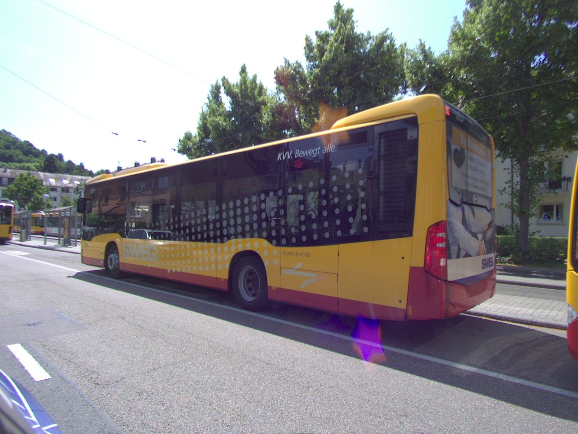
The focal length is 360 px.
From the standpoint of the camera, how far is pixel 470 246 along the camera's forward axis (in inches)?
175

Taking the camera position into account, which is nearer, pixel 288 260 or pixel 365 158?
pixel 365 158

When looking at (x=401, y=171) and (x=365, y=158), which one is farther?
(x=365, y=158)

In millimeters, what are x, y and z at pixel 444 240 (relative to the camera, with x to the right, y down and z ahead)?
(1762, 260, 3986)

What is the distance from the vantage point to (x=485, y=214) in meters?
4.97

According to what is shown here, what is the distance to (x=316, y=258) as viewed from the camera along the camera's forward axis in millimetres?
5104

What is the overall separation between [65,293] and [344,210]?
6589 millimetres

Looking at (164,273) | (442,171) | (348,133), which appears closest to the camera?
(442,171)

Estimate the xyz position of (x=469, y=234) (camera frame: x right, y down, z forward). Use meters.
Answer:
(2.25, 0.22, 4.40)

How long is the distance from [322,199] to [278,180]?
2.01 m

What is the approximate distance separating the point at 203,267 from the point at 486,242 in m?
4.97

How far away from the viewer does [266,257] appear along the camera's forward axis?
5.85 metres

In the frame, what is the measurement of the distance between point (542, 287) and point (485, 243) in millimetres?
5781

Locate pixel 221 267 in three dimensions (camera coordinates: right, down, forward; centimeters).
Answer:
(-123, 90, 666)

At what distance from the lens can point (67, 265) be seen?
14.9m

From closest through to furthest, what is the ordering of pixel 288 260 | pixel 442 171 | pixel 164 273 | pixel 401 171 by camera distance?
pixel 442 171 → pixel 401 171 → pixel 288 260 → pixel 164 273

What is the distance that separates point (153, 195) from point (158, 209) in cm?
351

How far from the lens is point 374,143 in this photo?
4.58m

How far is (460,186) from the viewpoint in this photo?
431 centimetres

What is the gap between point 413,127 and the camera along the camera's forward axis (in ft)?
13.4

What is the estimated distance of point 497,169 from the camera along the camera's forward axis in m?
5.67

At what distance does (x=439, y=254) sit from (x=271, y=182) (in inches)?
182
